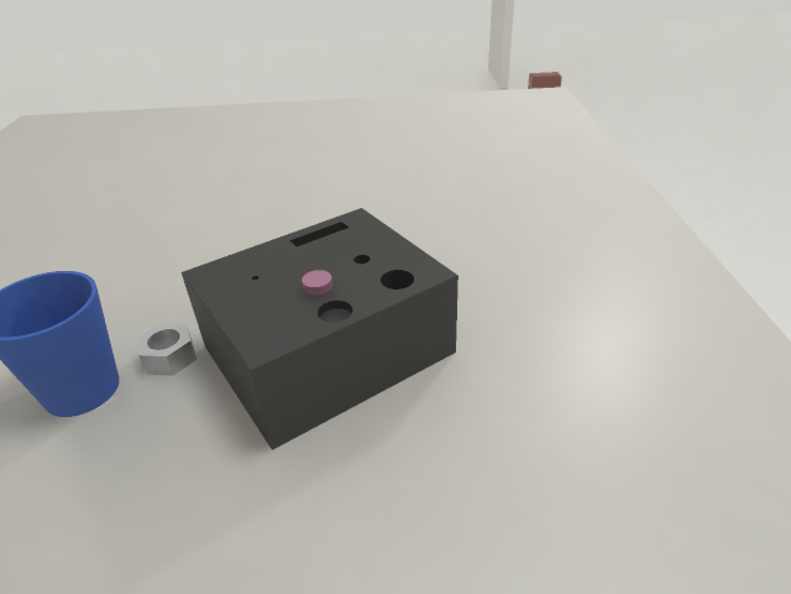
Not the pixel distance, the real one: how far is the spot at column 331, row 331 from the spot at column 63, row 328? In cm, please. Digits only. 17
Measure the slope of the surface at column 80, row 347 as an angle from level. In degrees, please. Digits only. 82
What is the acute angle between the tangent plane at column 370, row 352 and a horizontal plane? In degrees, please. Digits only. 90
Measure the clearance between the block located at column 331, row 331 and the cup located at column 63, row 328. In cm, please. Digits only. 6
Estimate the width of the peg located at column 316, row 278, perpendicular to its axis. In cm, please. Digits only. 2
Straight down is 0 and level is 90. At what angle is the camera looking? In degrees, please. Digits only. 53
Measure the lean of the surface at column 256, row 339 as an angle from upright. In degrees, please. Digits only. 90
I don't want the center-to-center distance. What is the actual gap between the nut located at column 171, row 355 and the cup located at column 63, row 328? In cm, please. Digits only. 2
